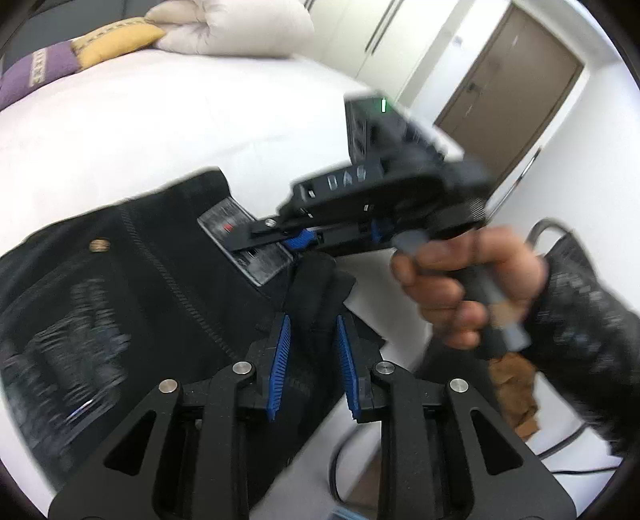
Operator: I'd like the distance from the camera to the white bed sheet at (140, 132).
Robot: 0.304 meters
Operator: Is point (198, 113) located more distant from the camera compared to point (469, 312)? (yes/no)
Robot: Yes
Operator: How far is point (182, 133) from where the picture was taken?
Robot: 0.332 meters
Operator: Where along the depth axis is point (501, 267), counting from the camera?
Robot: 0.130 meters
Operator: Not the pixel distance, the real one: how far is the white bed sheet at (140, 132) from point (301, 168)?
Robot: 0.287 meters
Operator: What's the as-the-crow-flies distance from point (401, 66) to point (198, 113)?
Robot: 2.083 meters
